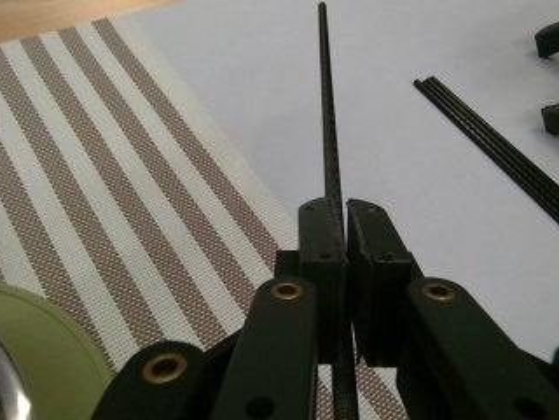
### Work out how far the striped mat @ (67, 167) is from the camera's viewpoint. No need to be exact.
8in

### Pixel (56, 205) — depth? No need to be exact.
8in

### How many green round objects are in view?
There is one green round object.

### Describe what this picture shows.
A black gripper holds a thin dark stick above a white surface, with a striped mat, part of a green round object and more dark sticks nearby.

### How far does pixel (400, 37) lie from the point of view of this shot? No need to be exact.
12in

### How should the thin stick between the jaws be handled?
Grip it gently and avoid bending it.

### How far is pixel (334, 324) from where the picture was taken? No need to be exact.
3in

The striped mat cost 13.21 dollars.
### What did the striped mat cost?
The striped mat cost 13.21 dollars.

